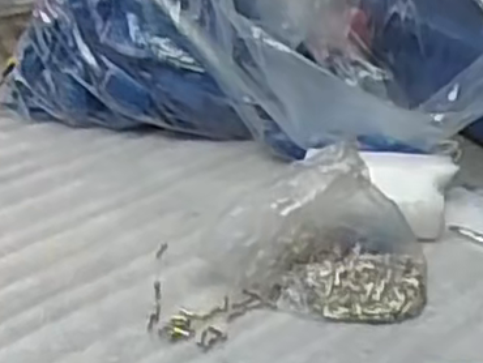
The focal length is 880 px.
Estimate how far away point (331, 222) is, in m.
0.394
